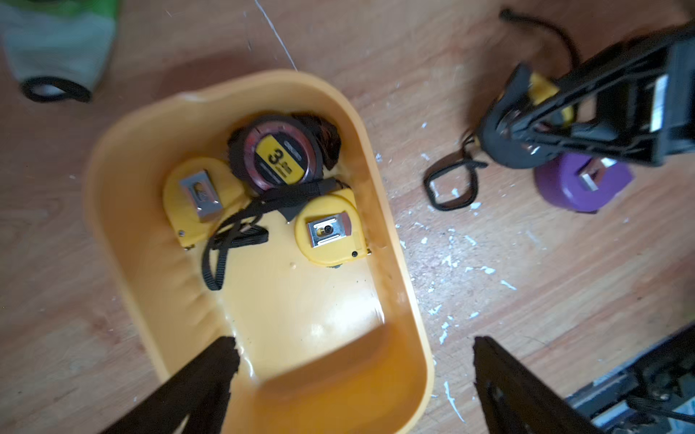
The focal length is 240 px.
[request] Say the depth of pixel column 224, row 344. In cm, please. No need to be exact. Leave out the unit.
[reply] 9
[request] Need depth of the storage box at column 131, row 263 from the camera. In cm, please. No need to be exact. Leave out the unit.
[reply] 15
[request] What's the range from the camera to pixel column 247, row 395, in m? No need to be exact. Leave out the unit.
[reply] 0.22
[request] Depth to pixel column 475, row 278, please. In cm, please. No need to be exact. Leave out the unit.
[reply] 24
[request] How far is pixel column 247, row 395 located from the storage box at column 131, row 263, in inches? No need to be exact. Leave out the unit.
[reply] 6
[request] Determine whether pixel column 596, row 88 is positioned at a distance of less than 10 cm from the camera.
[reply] no
